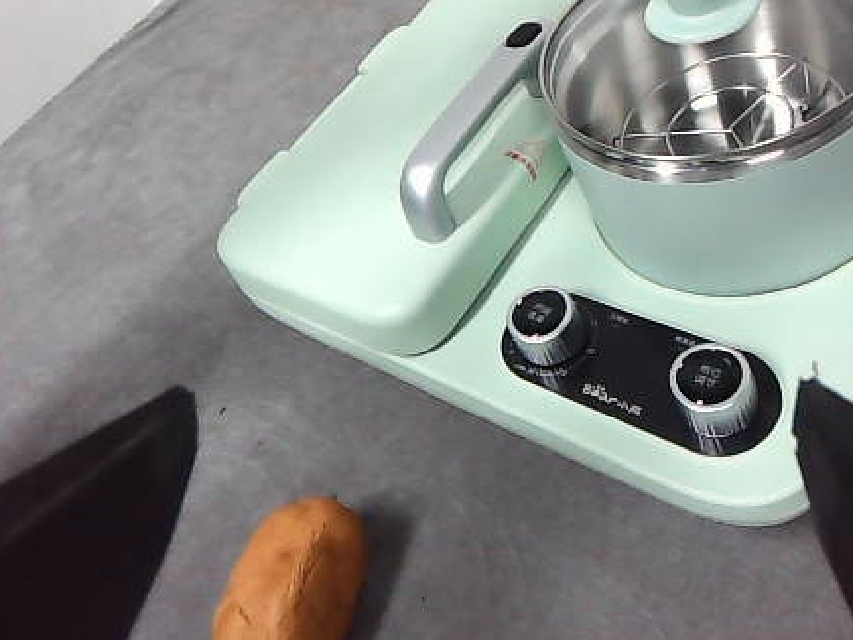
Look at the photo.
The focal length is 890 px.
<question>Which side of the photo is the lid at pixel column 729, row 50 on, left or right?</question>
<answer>Right</answer>
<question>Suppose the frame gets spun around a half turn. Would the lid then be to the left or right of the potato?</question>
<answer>Left</answer>
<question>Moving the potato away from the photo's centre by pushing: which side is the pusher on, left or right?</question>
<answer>Right</answer>
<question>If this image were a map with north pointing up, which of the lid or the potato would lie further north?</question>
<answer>The lid</answer>
